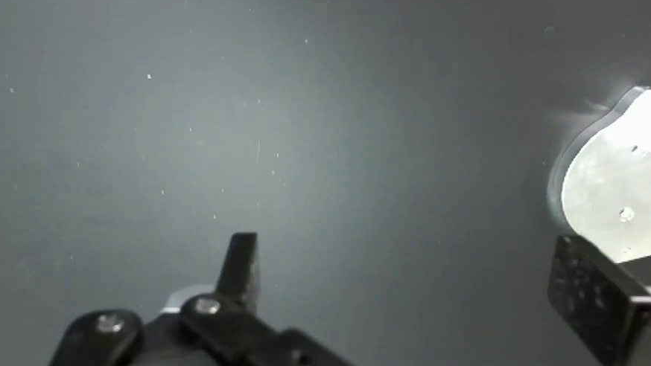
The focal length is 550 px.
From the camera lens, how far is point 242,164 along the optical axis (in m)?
0.531

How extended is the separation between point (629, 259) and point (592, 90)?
0.639 feet

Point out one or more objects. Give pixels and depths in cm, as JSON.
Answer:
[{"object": "pale plate", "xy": [608, 196], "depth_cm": 56.3}]

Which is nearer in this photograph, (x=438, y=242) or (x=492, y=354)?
(x=438, y=242)

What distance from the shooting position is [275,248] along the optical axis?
0.571 metres

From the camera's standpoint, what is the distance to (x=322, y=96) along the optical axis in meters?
0.513

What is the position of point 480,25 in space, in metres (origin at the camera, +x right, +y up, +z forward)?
(0.140, 0.143, 0.503)

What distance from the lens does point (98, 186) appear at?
52.0 centimetres

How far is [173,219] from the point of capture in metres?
0.545

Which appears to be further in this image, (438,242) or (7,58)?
(438,242)

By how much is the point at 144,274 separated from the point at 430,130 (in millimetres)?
327

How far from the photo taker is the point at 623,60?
1.736 feet

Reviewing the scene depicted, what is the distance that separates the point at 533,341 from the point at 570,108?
0.943 feet

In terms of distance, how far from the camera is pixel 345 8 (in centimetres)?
48.4

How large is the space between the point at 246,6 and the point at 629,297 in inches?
16.30

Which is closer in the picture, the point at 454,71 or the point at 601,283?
the point at 601,283

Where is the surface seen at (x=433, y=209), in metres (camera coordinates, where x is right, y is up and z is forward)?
(0.111, -0.028, 0.571)

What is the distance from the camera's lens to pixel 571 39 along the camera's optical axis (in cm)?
51.6
